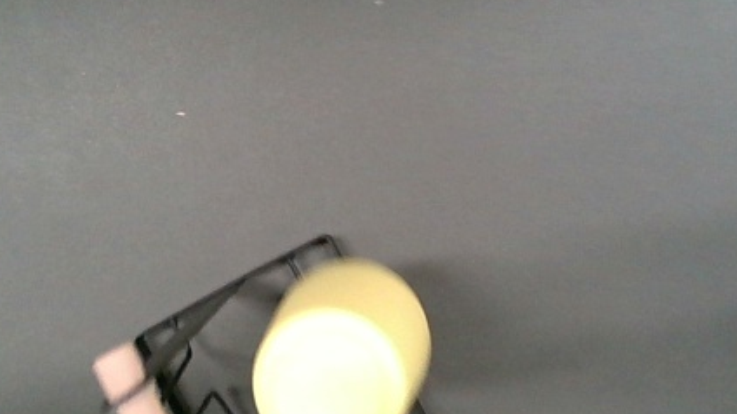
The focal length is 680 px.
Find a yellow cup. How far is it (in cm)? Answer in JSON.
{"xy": [341, 362], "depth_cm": 23.4}
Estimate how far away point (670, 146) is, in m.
0.380
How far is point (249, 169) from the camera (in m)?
0.390
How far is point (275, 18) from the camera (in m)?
0.382
